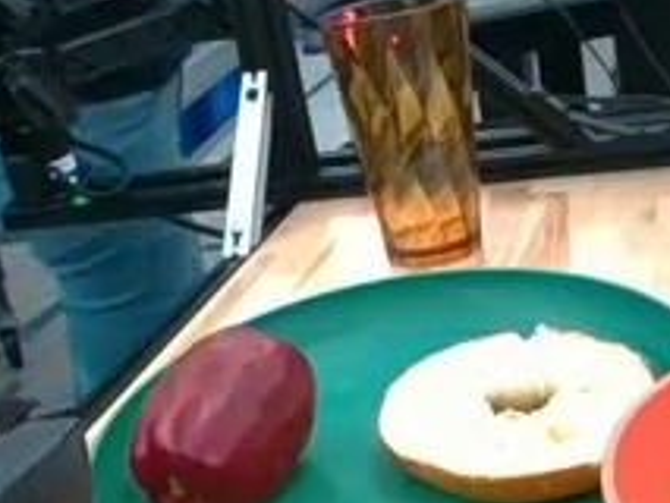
Work out how far the spot at [555, 23] is from the camera's viewpoint.
1298 mm
Is the spot at [73, 14] or is the spot at [567, 344] the farther one from the camera?
The spot at [73, 14]
Can you tell how far the spot at [511, 297] is from the camera?
492 mm
Out of the spot at [658, 306] and the spot at [564, 23], which is closer in?
The spot at [658, 306]
the camera and the spot at [11, 341] more than 1900 mm apart? Return a boolean.
True
